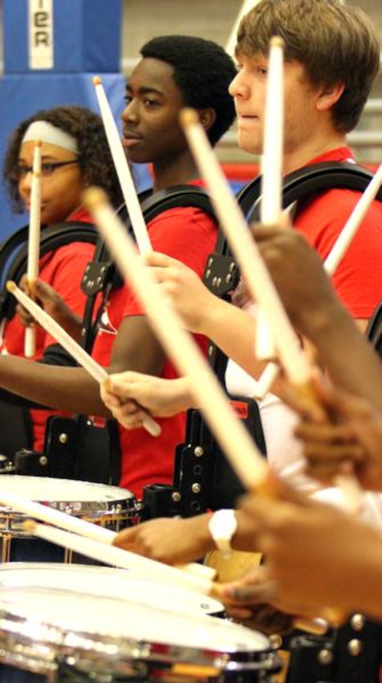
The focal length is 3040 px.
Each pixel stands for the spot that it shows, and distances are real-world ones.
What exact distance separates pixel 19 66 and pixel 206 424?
454cm

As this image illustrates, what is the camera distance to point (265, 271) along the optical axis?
223 cm

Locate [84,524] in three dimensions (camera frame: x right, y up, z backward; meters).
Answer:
(-0.12, -0.20, -3.33)

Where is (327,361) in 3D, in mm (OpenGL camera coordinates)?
(112, -16, -2500)

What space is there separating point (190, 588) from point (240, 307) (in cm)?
171

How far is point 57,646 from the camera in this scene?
302 centimetres

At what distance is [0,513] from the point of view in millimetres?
4277

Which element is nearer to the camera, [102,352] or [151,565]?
[151,565]

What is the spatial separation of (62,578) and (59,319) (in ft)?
8.07

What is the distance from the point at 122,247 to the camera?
204cm

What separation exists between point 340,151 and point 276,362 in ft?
7.09

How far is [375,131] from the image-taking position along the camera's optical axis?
13.9m

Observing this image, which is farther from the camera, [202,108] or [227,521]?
[202,108]

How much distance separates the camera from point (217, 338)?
382 centimetres

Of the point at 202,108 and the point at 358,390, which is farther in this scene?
the point at 202,108

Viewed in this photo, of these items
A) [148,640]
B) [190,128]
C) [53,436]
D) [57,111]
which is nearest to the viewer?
[190,128]

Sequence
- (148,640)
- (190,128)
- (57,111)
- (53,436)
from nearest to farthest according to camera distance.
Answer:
1. (190,128)
2. (148,640)
3. (53,436)
4. (57,111)

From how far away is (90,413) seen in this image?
5.54 metres

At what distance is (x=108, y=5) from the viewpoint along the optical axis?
919cm

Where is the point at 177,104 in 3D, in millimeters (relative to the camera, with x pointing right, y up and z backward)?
(-29, 491, -6305)

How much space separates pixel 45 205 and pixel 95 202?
5.56m

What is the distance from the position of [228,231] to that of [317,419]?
160mm

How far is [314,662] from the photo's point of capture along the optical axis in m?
3.61
